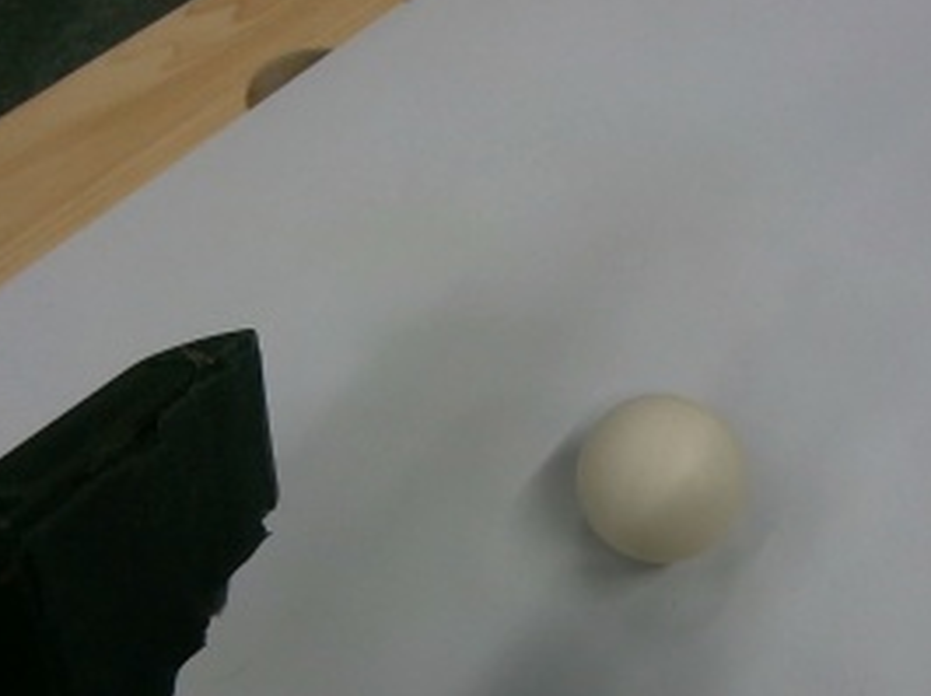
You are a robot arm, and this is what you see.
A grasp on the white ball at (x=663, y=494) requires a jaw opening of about 38 millimeters.
